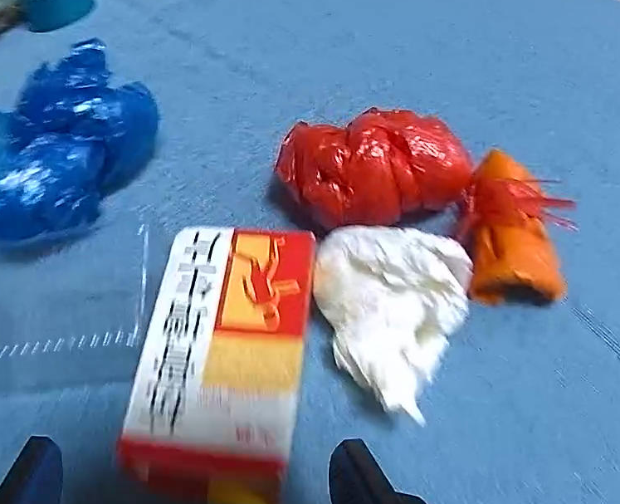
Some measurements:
[request] Need the farther of the red-yellow carton near column 221, row 355 and the white tissue near column 391, row 305 from the camera. Return JSON.
[reply] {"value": "white tissue"}
[request] How far from the camera would you say the spot at pixel column 193, row 60 is? (in mm) Return JSON.
[reply] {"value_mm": 321}
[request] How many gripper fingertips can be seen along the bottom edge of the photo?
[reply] Two dark gripper fingertips are visible.
[request] distance from camera to the spot at pixel column 155, row 374? (in mm) Return JSON.
[reply] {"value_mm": 137}
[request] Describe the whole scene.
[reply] Various items lie on a blue cloth-like surface, including a printed box, a crumpled white tissue or cloth, and crumpled shiny plastic in red and blue. An orange rolled item with a red tie sits on the right, a clear plastic piece lies on the left, and part of a teal object shows at the top left. Two dark gripper tips point in from the bottom edge.
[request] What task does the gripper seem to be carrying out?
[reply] Reaching to pick up a small box
[request] The spot at pixel column 25, row 484 — depth? (in mm) Return JSON.
[reply] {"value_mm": 75}
